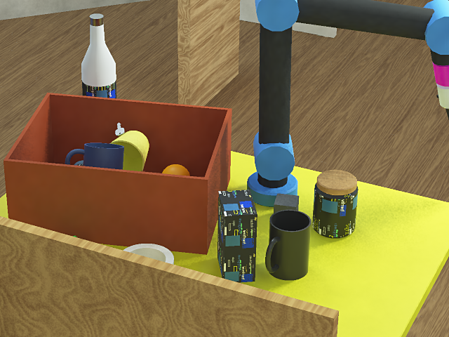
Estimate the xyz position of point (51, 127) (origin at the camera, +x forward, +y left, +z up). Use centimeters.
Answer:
(261.5, 37.5, 8.9)

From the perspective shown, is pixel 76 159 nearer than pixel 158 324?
No

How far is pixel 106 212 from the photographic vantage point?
7.706 feet

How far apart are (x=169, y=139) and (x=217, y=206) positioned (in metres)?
0.22

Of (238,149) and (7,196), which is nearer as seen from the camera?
(7,196)

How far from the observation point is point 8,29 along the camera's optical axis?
5.02m

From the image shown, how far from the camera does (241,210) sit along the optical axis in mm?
2220

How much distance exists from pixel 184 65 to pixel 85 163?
6.223 ft

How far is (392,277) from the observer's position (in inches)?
90.69

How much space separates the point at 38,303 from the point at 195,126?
784 millimetres

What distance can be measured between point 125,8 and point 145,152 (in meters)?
2.84

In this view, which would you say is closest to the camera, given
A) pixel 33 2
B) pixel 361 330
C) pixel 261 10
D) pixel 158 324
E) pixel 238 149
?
pixel 158 324

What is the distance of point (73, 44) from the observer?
4.90 m

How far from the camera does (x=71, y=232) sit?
7.829ft

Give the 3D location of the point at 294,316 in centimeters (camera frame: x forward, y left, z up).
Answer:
(166.5, -9.6, -20.5)

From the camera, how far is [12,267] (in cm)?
185.8

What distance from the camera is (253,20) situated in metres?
5.12

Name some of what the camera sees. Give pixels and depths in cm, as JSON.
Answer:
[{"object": "jar", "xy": [334, 203], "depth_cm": 237.2}]
